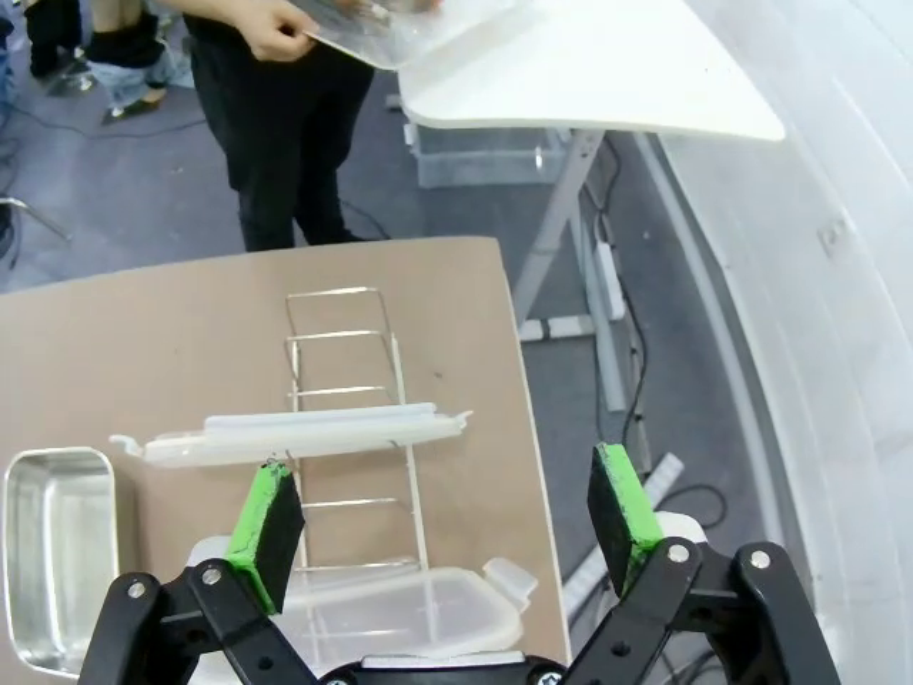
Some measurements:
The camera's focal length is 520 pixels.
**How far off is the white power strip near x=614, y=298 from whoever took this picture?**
147.9 centimetres

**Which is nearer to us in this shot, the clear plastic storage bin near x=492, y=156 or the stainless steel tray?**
The stainless steel tray

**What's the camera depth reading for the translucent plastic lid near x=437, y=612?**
35.3 centimetres

